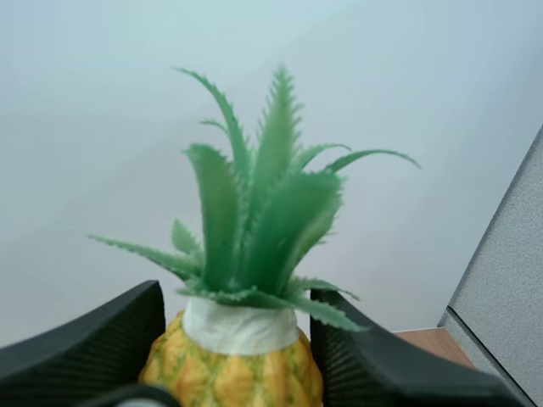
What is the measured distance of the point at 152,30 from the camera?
25.7 centimetres

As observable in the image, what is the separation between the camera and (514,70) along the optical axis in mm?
333

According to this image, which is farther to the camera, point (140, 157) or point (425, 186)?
point (425, 186)

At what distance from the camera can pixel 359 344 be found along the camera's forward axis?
0.074m

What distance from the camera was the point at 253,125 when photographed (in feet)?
1.024

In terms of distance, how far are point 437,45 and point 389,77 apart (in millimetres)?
51

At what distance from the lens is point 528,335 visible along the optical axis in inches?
16.06

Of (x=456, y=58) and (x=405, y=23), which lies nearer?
(x=405, y=23)

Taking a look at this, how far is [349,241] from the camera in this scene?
41.2cm

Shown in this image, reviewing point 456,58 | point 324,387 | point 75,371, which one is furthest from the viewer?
point 456,58

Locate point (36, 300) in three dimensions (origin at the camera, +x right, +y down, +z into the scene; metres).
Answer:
(-0.276, 0.109, 0.378)

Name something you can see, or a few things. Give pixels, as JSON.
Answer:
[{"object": "pineapple", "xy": [237, 254]}]

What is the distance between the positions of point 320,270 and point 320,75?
9.51 inches

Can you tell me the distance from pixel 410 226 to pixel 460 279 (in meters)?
0.161

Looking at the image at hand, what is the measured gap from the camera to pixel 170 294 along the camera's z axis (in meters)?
0.408

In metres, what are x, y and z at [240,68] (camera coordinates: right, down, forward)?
(-0.029, -0.120, 0.284)

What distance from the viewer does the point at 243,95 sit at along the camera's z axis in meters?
0.296
